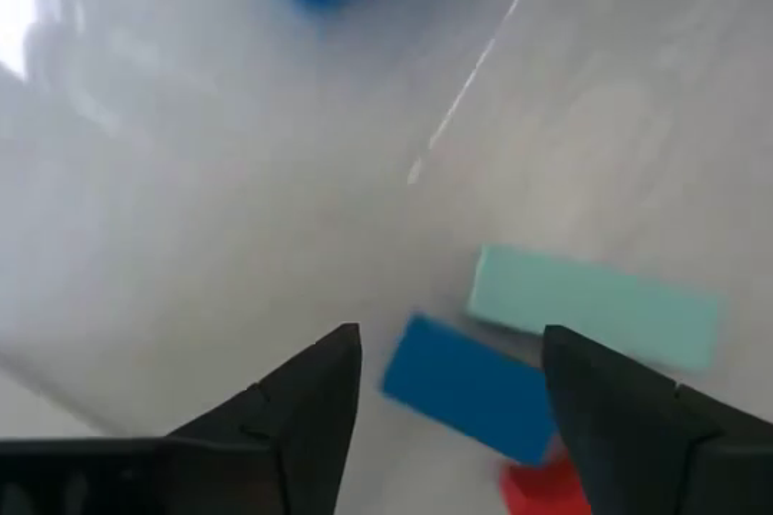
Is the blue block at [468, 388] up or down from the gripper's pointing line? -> In the gripper's own frame, the vertical direction toward the blue block at [468, 388] is down.
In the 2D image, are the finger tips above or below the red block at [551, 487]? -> In the 2D image, the finger tips are above the red block at [551, 487].
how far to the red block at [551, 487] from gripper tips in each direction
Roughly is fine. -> 45 millimeters right, 89 millimeters down and 44 millimeters forward to reach the red block at [551, 487].
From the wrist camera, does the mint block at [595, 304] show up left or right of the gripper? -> That's right.
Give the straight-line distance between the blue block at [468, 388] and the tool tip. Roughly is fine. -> About 80 millimeters straight-line.
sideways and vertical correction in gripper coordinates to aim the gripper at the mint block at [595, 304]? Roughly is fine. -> In gripper coordinates, pointing the fingers straight at the mint block at [595, 304] calls for a shift of 62 millimeters right and 23 millimeters down.
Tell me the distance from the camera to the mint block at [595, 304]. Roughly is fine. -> That's 183 millimeters.
